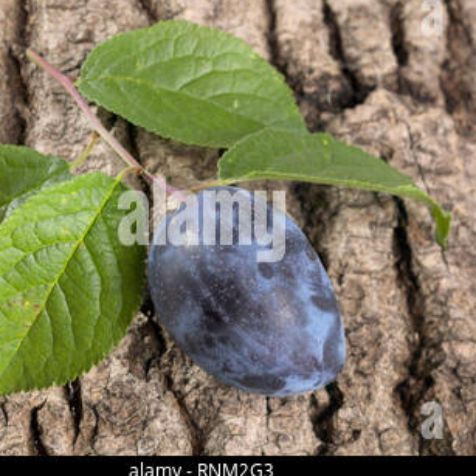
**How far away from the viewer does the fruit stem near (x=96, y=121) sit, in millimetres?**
about 210 millimetres

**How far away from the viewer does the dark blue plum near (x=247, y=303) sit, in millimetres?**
about 175 millimetres

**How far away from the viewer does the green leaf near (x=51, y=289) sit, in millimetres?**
about 179 millimetres

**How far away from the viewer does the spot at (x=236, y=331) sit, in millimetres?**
about 176 millimetres

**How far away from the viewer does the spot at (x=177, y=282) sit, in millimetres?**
about 179 millimetres

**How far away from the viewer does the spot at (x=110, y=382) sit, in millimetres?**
about 193 millimetres

